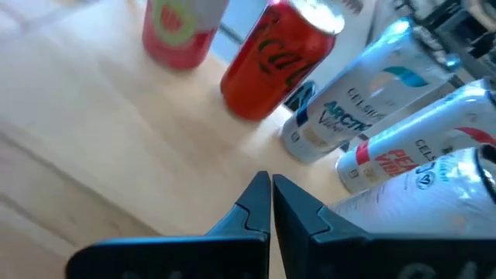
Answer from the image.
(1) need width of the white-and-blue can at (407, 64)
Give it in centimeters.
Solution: That'd be about 5.0 centimeters.
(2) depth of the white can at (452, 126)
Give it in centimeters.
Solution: It's 19.8 centimeters away.
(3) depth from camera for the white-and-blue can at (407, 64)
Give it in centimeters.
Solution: Looks like 16.9 centimeters.
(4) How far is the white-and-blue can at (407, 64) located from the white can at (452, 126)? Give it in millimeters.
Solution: Close to 73 millimeters.
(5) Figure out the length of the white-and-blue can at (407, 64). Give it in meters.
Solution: Roughly 0.155 meters at its longest.
